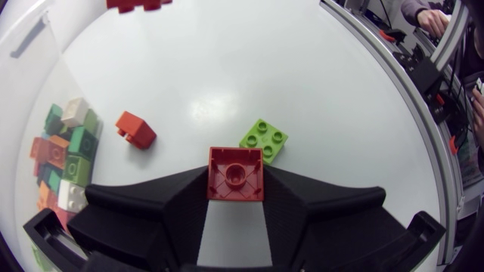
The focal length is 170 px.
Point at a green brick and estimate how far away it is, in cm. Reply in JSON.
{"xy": [265, 137], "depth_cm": 14.5}
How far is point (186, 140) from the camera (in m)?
0.166
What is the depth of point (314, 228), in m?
0.033
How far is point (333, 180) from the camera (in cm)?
14.0
